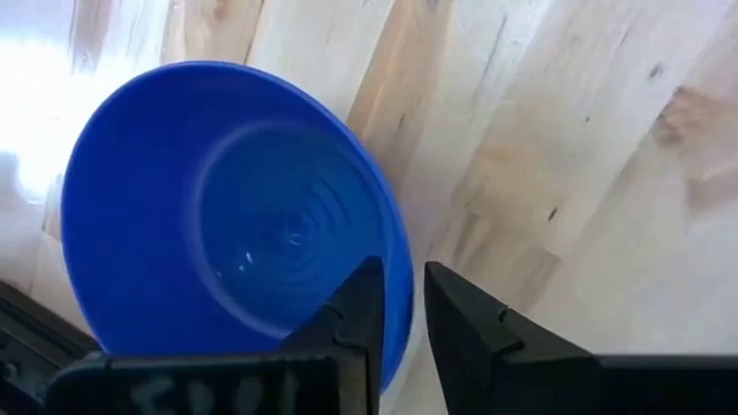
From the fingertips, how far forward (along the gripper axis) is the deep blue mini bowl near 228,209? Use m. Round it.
About 0.04 metres, forward only.
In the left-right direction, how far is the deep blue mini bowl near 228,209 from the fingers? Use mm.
My estimate is 65 millimetres to the left.
